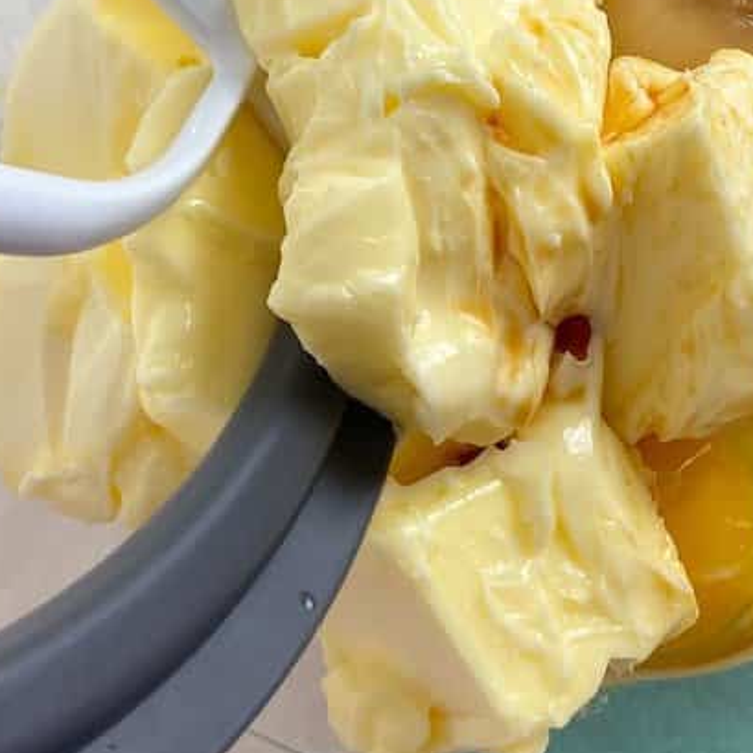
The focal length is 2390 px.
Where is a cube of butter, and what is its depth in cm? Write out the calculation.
Pixel: (501, 599)
Edge pixels: (361, 748), (634, 453)
Apparent size = √((634 − 361)² + (748 − 453)²) = 402 px
True size ≈ 5.0 cm
Distance = focal length × true size / apparent size = 2390 × 5.0 / 402 = 29.7 cm
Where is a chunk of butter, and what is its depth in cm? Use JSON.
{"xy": [439, 126], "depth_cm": 28.3}
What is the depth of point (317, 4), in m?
0.284
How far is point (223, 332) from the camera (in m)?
0.291
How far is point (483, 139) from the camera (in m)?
0.288
